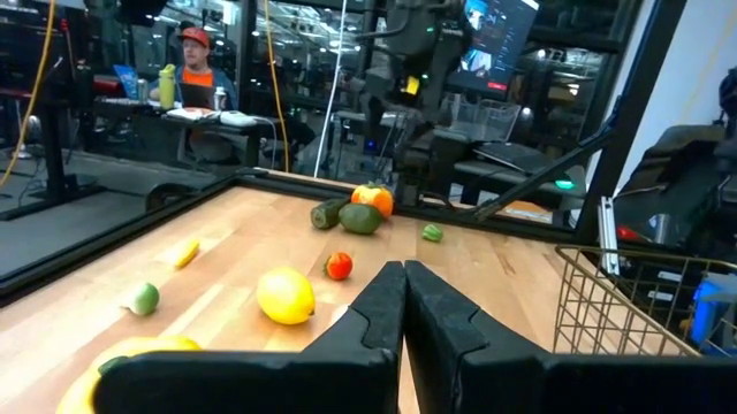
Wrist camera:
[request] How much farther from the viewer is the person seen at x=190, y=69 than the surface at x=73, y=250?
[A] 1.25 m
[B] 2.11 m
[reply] B
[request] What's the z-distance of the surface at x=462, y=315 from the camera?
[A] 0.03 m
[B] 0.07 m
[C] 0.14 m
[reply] B
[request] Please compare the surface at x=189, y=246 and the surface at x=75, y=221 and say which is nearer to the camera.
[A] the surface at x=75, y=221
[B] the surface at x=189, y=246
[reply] B
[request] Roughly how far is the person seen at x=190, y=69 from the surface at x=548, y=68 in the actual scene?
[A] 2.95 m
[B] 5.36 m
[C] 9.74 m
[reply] A
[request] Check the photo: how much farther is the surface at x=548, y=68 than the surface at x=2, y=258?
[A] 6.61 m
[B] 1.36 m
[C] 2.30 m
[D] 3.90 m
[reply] B
